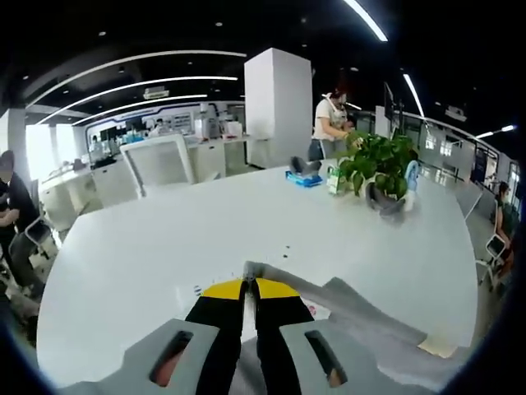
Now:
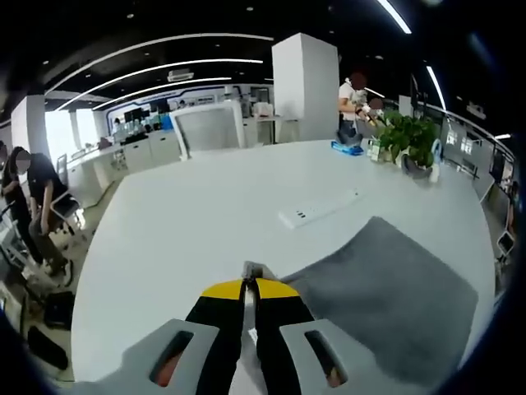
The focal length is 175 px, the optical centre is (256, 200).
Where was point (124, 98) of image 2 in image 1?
[103, 114]
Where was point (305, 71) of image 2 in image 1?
[276, 88]
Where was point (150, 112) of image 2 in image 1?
[127, 130]
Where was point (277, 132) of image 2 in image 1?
[249, 151]
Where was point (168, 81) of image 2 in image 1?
[145, 98]
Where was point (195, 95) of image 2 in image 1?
[171, 113]
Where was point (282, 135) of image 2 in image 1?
[253, 155]
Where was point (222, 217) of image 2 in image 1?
[130, 286]
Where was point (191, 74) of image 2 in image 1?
[167, 92]
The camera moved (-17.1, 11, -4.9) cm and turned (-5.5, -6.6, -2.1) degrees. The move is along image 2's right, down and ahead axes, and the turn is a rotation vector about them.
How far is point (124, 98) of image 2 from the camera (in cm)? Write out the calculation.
Same point in image 1: (103, 114)
Lens distortion: too large to triangulate
Estimated depth ≈ 412.5 cm
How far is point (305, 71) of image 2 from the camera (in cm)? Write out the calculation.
Same point in image 1: (276, 88)
Lens distortion: too large to triangulate
Estimated depth ≈ 251.9 cm
